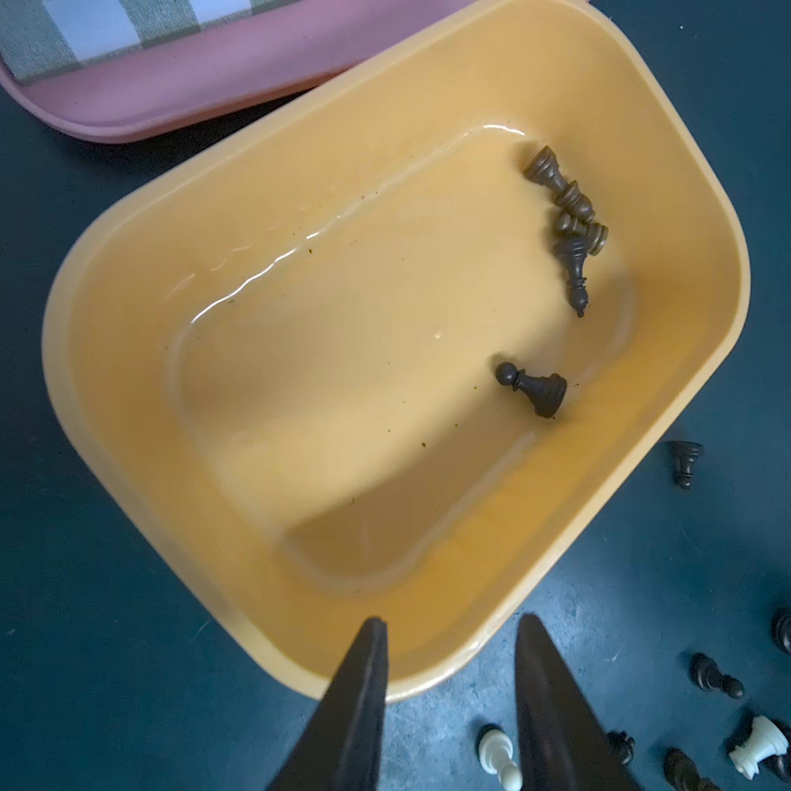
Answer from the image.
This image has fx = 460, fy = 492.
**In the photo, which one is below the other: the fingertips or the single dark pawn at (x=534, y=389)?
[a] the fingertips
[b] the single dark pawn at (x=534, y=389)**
a

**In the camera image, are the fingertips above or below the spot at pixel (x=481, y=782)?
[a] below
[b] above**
b

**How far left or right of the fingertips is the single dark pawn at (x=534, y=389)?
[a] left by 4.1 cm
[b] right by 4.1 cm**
b

